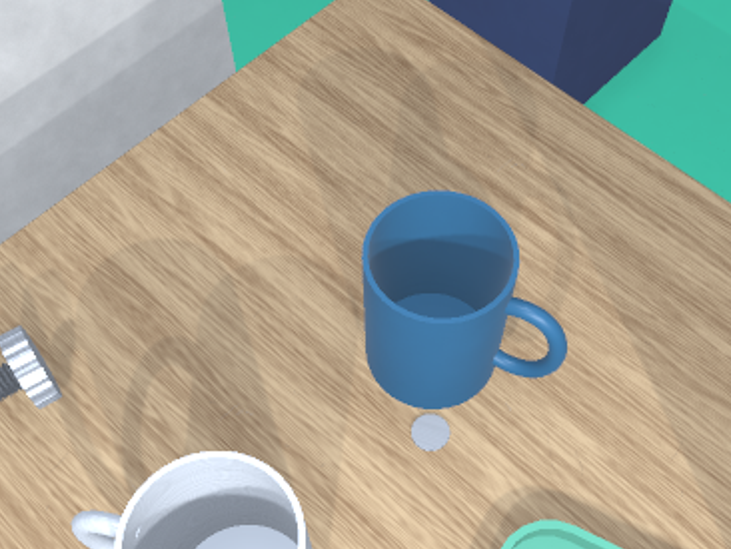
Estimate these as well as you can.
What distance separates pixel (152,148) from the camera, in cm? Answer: It's 64.4 centimeters away.
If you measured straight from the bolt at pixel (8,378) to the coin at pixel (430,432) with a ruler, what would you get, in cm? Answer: About 24.2 centimeters apart.
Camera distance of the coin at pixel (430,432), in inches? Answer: I'd estimate 20.8 inches.
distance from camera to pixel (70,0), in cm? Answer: Depth: 84.7 centimeters.
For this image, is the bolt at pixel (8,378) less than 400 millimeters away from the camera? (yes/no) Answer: No.
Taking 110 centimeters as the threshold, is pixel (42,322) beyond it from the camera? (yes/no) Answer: No.
